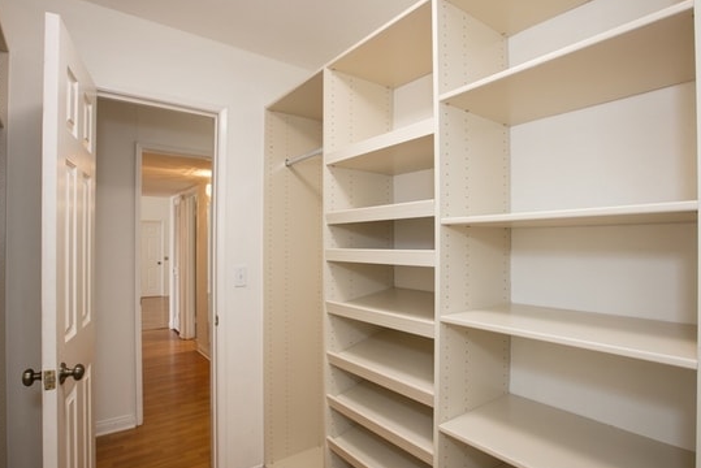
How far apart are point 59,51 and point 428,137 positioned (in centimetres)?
120

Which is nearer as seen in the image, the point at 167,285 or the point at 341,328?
the point at 341,328

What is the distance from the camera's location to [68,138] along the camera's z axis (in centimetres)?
124

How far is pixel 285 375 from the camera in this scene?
2262mm

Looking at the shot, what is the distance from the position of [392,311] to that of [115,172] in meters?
2.62

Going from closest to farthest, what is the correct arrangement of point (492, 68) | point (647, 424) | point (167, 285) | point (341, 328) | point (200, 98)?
point (647, 424) < point (492, 68) < point (341, 328) < point (200, 98) < point (167, 285)

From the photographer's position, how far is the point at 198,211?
4.99 meters

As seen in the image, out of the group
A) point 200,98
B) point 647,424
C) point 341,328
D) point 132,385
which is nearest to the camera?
point 647,424

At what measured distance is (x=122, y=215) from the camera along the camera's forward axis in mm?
2937

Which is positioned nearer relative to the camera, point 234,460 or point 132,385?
point 234,460

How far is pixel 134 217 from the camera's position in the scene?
2.98 meters

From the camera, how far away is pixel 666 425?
101 cm

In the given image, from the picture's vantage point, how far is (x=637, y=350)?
2.49 feet

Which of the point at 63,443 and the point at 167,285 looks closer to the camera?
the point at 63,443

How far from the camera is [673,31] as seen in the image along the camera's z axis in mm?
810

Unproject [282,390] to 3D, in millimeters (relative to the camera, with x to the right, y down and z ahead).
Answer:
(-423, 982, 2243)

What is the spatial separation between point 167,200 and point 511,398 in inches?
342

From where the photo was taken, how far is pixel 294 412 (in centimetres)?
230

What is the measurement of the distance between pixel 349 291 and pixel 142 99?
4.67 ft

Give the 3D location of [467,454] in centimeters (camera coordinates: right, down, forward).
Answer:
(40, 75, 122)

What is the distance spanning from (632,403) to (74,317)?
1.85m

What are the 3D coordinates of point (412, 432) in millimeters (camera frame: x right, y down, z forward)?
(231, 736, 1329)

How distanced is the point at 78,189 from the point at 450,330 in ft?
4.77
